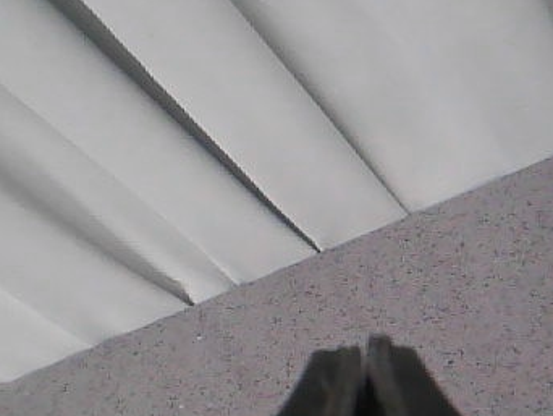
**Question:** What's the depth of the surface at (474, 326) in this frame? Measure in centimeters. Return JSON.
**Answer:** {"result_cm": 57.6}

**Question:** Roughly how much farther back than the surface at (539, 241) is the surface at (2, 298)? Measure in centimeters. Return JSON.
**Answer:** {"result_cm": 16.1}

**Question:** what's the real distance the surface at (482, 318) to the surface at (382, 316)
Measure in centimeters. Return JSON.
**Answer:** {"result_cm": 8.7}

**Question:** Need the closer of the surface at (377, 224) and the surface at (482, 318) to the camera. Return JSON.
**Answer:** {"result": "surface at (482, 318)"}

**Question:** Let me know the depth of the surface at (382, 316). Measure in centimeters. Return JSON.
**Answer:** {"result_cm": 63.0}

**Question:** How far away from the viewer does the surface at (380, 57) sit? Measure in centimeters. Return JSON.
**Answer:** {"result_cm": 58.8}

